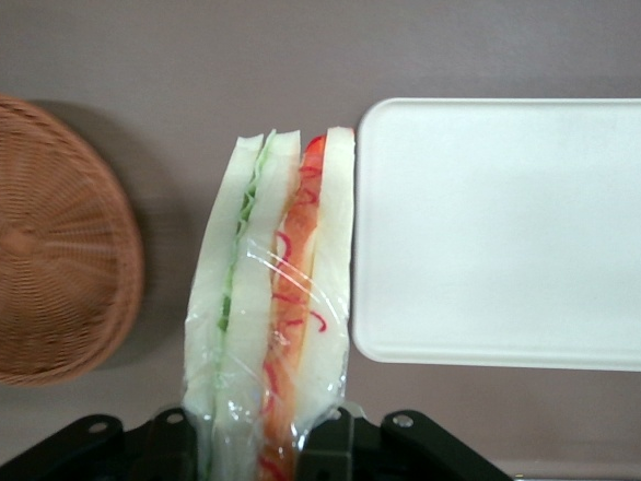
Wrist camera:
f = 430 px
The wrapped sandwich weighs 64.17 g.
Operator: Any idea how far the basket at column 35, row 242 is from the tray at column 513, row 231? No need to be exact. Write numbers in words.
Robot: nineteen inches
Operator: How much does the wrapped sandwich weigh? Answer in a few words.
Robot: 64.17 g
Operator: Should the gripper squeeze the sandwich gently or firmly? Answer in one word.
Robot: Gently
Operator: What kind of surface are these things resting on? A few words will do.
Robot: A plain grey surface
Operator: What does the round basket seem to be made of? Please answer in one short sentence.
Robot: It seems to be made of woven wicker.
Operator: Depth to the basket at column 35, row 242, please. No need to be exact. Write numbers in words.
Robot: seventeen inches
